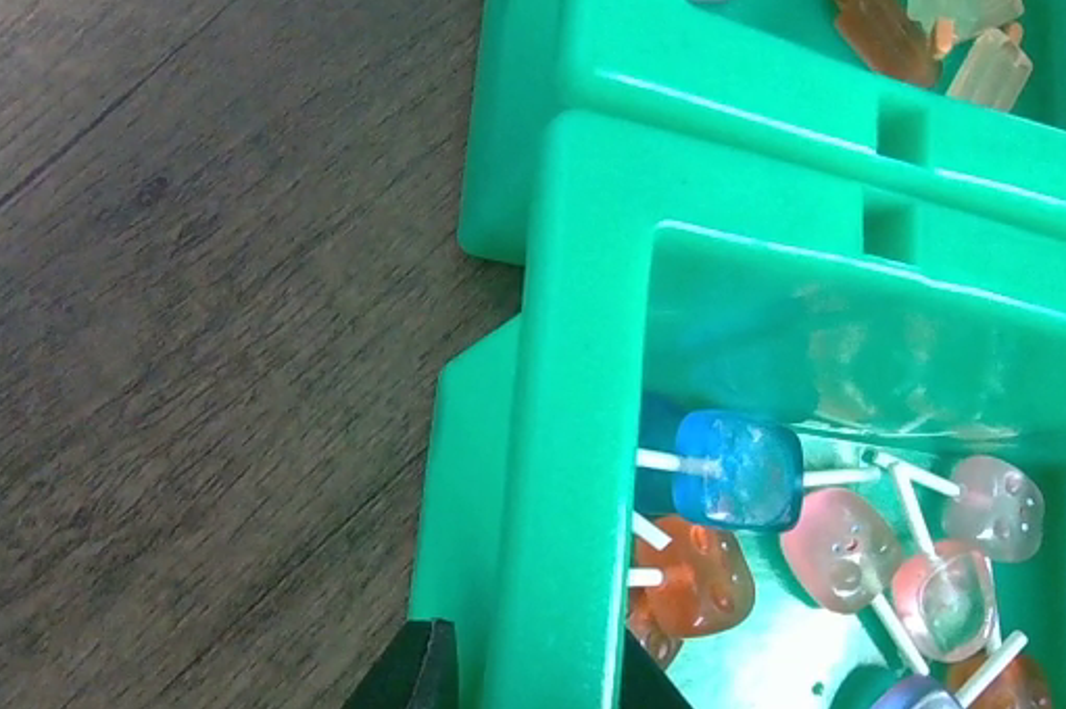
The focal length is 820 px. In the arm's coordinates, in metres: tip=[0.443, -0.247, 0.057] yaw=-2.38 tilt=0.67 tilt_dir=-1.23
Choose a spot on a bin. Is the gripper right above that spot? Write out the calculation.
Bin: at (591, 28)
Where the gripper would land: (431, 620)
Error right in the image: about -0.003 m
Error up in the image: about 0.059 m
Image right, in the arm's axes = (cos(yaw), sin(yaw)) = (cos(-2.38), sin(-2.38)) = (-0.724, -0.690)
Image up, in the arm's axes = (-sin(yaw), cos(yaw)) = (0.690, -0.724)
Move = error right * image right + error up * image up = -0.003 * (-0.724, -0.690) + 0.059 * (0.690, -0.724) = (0.043, -0.041) m
Target = tip + move = (0.443, -0.247) + (0.043, -0.041) = (0.486, -0.288) m
Distance to move = sqrt(0.043^2 + (-0.041)^2) = 0.059 m
Lined up (within 0.02 m)? 0.059 >= 0.02, so no
